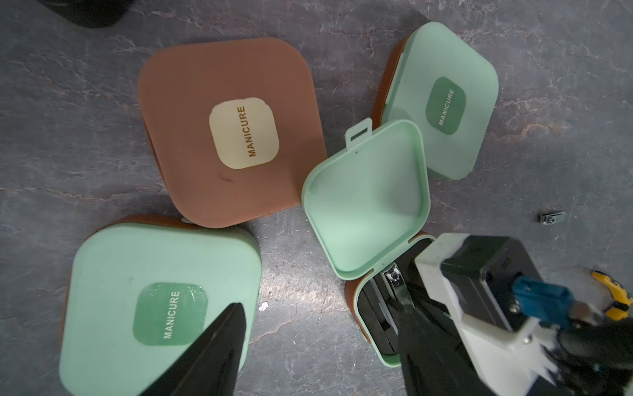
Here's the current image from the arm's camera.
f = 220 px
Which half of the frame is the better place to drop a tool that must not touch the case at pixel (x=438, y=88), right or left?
left
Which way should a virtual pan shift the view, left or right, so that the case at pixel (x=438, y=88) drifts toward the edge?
left
